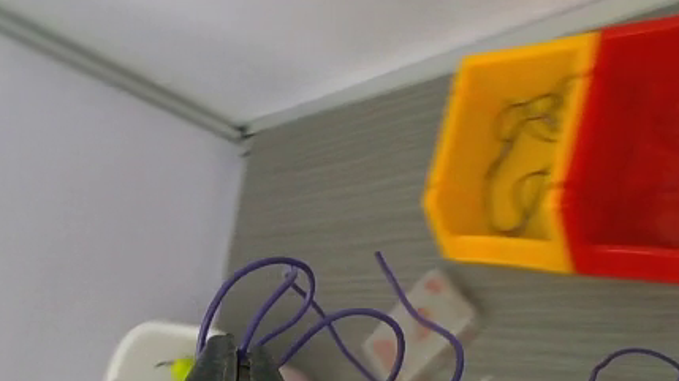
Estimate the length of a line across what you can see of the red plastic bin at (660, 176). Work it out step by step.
Actual size ≈ 18.2 cm
Edge pixels: (657, 21), (657, 280)
Apparent size = 280 − 21 = 259 px
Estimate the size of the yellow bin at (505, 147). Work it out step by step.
Actual size ≈ 18.2 cm
Edge pixels: (494, 263), (519, 47)
Apparent size = √((519 − 494)² + (263 − 47)²) = 217 px
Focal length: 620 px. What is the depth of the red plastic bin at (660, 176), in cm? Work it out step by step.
Distance = focal length × actual size / apparent size = 620 × 18.2 / 259 = 43.6 cm
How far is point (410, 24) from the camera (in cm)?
66.3
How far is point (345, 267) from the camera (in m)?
0.72
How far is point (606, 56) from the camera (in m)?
0.46
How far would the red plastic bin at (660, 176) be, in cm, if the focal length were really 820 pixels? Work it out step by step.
Distance = focal length × actual size / apparent size = 820 × 18.2 / 259 = 57.6 cm
